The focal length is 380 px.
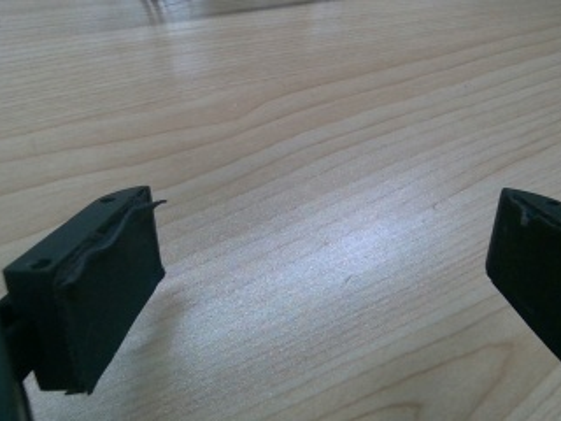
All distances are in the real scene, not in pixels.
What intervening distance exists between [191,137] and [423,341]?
112 mm

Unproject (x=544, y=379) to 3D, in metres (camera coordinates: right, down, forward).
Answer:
(0.085, 0.055, 0.118)

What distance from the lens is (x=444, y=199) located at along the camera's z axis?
5.96 inches

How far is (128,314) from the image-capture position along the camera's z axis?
83 mm

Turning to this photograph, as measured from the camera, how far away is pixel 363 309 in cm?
12.3

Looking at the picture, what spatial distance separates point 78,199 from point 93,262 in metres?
0.07

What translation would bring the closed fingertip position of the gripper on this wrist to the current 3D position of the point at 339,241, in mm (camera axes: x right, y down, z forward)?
(6, 9, 25)

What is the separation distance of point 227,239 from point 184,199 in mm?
22

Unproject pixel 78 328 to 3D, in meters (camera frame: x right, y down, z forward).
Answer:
(-0.034, 0.020, 0.065)

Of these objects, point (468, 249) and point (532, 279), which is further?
point (468, 249)

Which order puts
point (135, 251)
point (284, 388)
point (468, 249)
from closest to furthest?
point (135, 251)
point (284, 388)
point (468, 249)

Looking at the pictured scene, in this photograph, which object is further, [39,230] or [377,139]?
[377,139]

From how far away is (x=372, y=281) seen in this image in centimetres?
12.9

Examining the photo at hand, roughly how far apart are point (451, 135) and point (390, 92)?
3.6 centimetres

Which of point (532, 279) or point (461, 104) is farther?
point (461, 104)

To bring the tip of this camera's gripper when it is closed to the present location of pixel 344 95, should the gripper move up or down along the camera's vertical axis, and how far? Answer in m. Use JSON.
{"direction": "up", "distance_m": 0.056}

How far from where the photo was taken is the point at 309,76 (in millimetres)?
181

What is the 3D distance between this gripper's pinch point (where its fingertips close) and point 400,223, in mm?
44

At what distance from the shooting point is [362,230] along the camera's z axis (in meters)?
0.14

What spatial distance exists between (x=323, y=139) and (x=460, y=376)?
10.1cm

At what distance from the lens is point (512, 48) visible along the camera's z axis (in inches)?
8.59

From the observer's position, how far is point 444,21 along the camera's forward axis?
223 millimetres

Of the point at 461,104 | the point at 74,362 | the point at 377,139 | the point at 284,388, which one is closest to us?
the point at 74,362

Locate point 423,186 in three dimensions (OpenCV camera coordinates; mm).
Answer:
(59, -10, 154)

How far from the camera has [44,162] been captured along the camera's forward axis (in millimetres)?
138

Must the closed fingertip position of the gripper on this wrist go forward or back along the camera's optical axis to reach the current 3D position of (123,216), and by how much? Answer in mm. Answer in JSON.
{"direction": "back", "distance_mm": 29}

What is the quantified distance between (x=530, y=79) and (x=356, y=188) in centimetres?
13.8
